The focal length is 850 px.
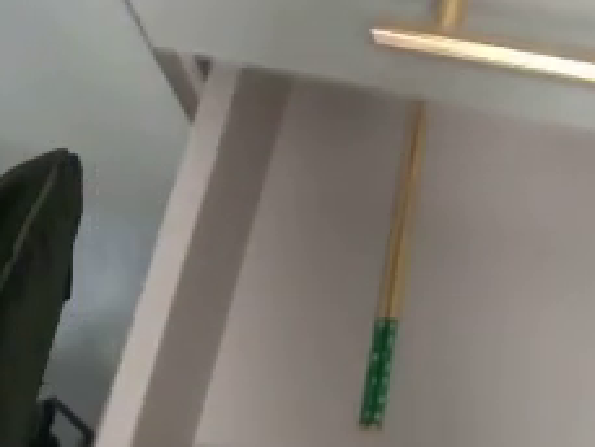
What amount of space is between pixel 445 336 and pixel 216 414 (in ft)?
0.541

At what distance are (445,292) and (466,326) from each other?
2.7cm

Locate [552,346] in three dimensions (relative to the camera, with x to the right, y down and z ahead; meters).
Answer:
(0.176, 0.085, 0.575)

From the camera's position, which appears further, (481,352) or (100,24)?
(481,352)

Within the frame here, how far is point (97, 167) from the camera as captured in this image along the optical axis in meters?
0.650

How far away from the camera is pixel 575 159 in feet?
1.975

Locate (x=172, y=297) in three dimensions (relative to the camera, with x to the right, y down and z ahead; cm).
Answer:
(-6.4, 3.9, 44.8)

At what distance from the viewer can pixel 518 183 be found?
0.602 m

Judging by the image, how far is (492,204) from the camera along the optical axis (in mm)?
601

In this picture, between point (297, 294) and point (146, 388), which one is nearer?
point (146, 388)

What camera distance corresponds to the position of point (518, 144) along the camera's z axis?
0.608 meters

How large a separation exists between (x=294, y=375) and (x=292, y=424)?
33mm

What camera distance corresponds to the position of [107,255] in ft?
3.438

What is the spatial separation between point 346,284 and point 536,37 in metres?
0.310

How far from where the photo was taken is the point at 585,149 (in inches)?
23.58

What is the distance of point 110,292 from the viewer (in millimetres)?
1034

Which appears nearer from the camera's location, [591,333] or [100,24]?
[100,24]
